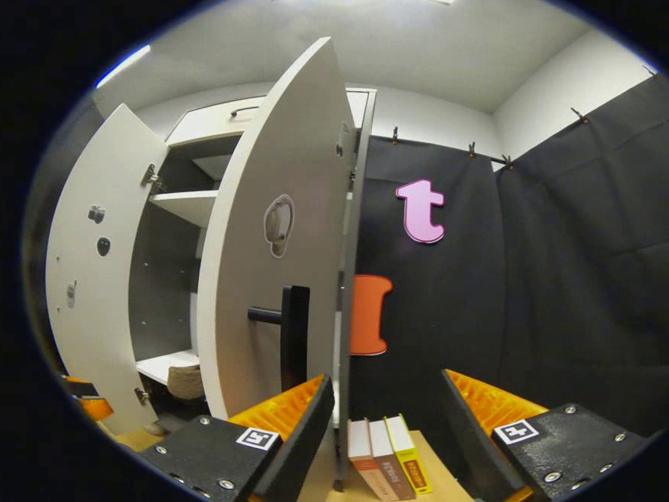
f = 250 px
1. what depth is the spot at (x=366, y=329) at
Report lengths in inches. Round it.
I'd estimate 29 inches.
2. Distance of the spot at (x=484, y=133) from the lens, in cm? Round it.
Estimated at 131 centimetres.
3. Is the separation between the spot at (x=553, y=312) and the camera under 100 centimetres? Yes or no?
Yes
